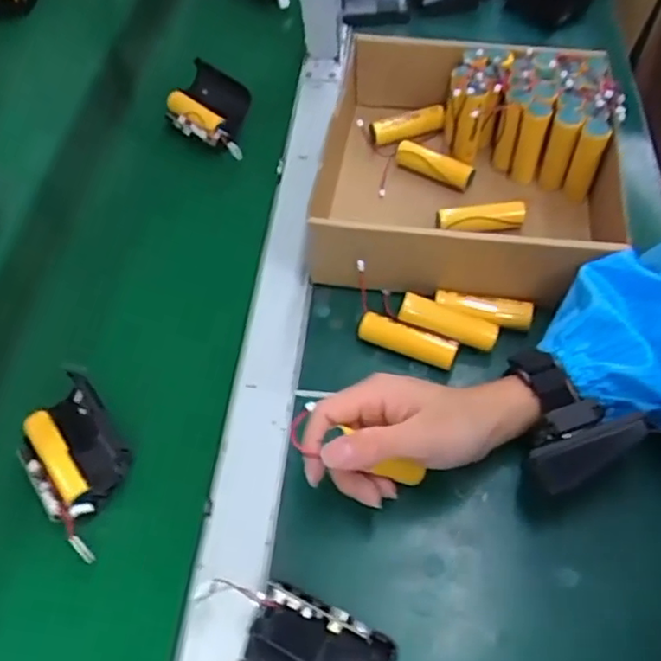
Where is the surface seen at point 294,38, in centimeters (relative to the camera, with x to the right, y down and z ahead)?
(-4.2, -34.1, 75.2)

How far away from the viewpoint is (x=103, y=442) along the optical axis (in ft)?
1.406

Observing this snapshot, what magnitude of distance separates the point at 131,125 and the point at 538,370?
2.834ft

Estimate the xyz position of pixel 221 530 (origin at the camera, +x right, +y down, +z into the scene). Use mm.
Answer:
(-69, 127, 408)

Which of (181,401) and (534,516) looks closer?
(534,516)

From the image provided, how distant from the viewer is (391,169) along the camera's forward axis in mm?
586

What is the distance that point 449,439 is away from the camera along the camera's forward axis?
0.376 meters

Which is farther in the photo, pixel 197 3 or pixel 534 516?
pixel 197 3

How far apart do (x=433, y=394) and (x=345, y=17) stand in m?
0.521

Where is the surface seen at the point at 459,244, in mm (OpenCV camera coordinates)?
(92, -61, 457)

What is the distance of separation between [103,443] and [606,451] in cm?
31.8

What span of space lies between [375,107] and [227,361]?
0.435m

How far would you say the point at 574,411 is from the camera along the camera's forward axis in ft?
1.252

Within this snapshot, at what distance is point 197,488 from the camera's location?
92.6 cm

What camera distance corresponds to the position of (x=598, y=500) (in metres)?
0.404

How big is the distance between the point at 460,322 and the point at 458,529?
0.149m

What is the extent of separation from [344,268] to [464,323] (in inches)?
3.95

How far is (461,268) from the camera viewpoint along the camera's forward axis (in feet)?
1.554

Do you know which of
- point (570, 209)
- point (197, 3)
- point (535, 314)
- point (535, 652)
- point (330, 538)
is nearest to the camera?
point (535, 652)

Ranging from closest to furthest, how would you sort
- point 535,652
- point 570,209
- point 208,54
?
point 535,652, point 570,209, point 208,54

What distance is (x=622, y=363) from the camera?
391mm

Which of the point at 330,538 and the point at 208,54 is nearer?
the point at 330,538

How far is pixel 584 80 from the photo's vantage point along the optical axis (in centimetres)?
53.4
